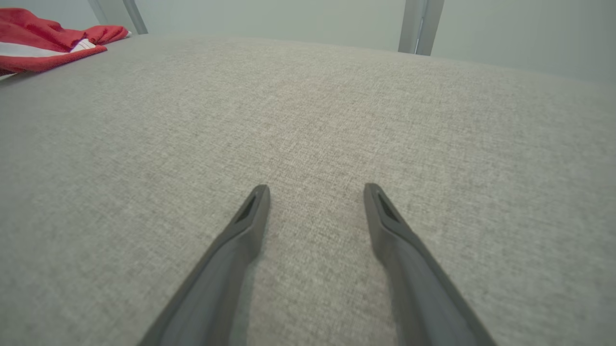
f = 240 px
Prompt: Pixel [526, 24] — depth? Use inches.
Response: About 15.9 in

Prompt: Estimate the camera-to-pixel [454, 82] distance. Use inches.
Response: About 6.7 in

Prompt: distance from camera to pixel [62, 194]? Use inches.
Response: About 4.8 in

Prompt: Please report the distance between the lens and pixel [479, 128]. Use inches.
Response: About 5.1 in

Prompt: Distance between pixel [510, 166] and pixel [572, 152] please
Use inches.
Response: About 1.6 in

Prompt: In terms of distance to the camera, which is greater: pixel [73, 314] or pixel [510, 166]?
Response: Pixel [510, 166]

